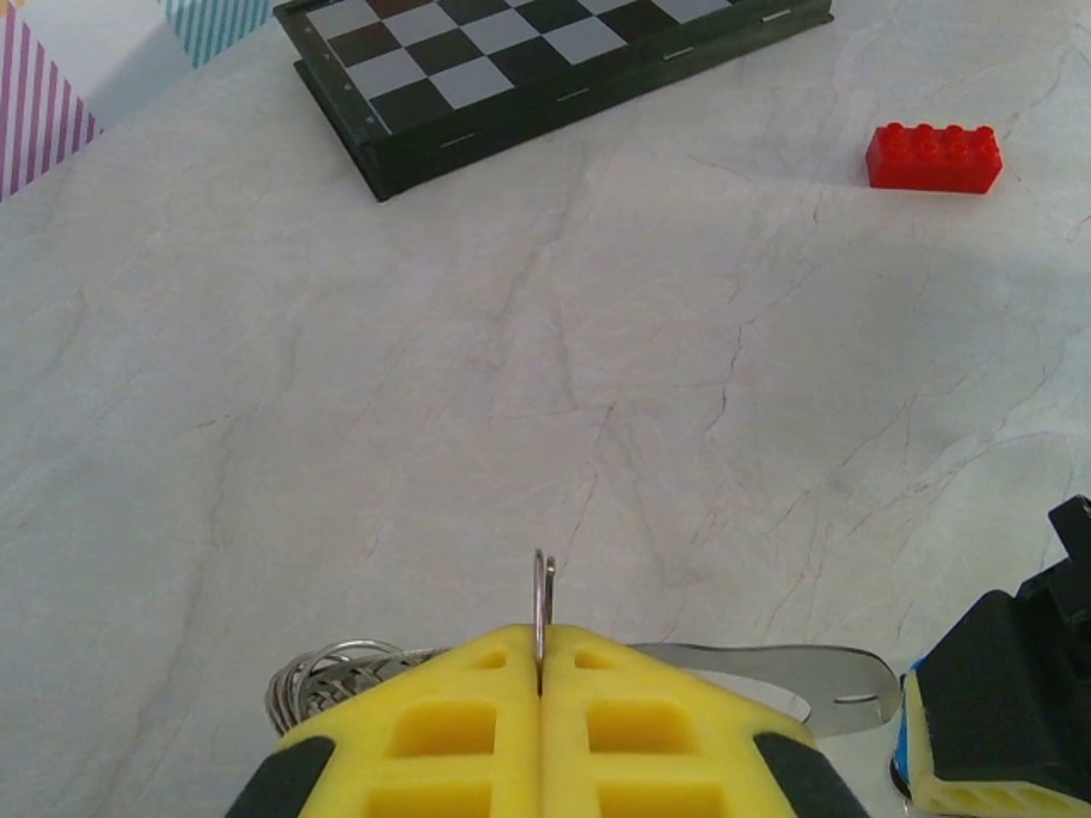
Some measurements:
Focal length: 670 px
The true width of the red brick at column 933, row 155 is 3.6 centimetres.
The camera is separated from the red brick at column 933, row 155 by 36.9 centimetres.
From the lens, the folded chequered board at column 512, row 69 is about 40.6 centimetres away.
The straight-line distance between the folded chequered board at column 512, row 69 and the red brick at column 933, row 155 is 24.8 centimetres.
